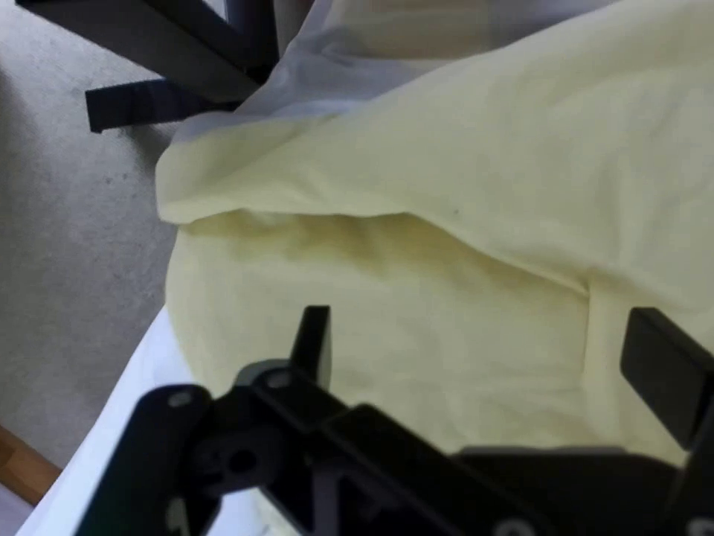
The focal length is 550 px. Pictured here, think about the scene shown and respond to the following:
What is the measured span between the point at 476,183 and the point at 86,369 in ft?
3.63

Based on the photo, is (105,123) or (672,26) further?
(105,123)

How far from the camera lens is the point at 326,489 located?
0.316 feet

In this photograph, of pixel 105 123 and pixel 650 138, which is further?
pixel 105 123

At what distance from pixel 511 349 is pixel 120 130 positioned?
99.6 cm

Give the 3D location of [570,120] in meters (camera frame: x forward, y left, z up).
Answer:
(0.297, -0.118, 0.081)

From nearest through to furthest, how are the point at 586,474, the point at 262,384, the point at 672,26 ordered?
1. the point at 586,474
2. the point at 262,384
3. the point at 672,26

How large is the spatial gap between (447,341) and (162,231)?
2.890 feet

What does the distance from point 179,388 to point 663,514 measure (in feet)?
0.28

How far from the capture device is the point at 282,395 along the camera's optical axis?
110mm

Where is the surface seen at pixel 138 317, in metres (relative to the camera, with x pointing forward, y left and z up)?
(1.139, 0.450, -0.102)

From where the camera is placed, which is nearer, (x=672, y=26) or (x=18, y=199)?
(x=672, y=26)

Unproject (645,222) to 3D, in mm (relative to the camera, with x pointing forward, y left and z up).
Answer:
(307, -165, 26)

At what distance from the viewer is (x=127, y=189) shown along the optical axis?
111.3 cm

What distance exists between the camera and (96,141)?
1112 mm

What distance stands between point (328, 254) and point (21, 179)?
3.394ft

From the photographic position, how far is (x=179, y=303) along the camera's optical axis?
0.42 m

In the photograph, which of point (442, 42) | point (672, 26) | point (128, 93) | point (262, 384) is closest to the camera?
point (262, 384)

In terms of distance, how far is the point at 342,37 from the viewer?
1.246 ft

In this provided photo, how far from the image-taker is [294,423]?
0.10 meters

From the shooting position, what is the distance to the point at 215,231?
1.281ft

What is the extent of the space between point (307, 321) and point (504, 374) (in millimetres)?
253

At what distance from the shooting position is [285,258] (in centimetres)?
37.7
